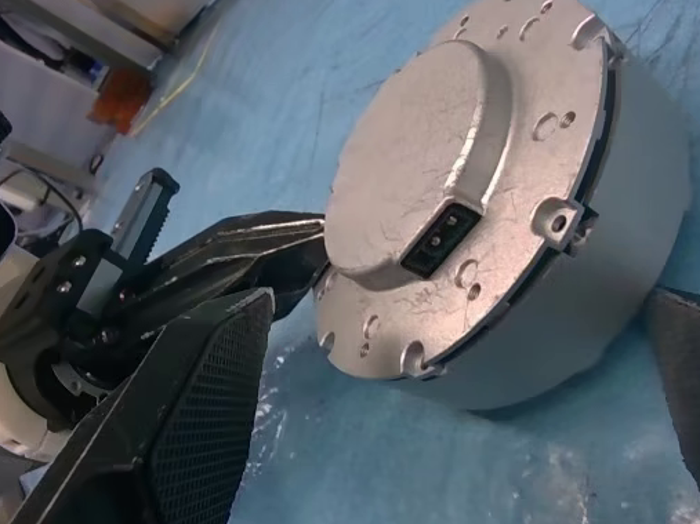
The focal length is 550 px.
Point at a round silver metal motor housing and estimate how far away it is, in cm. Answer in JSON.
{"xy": [508, 200], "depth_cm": 9.5}
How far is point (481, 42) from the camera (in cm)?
12.5
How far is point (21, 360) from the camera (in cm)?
15.8
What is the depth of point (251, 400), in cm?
9.1
